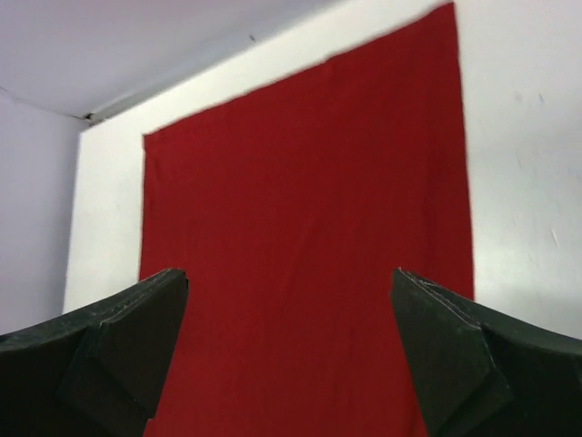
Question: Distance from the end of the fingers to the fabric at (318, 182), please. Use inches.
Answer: ~10.0 in.

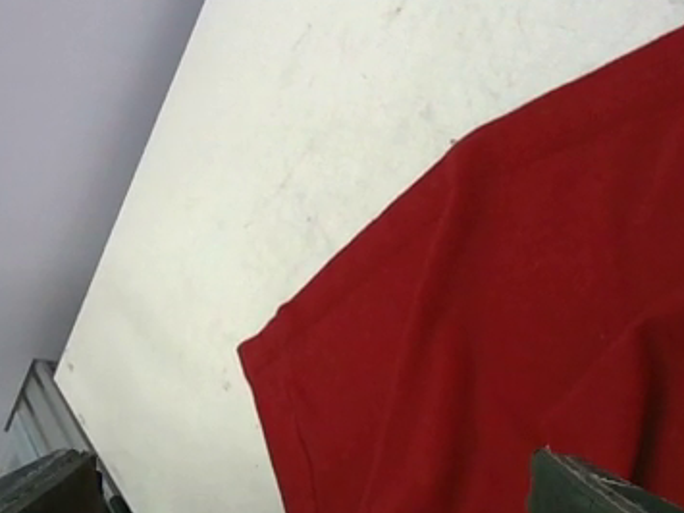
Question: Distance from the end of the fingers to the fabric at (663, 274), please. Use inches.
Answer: ~8.7 in.

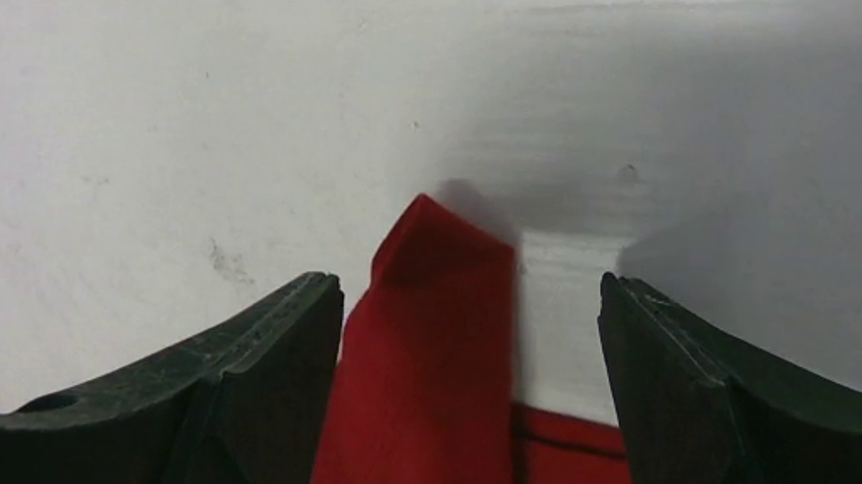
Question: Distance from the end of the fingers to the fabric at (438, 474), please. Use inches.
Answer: ~2.6 in.

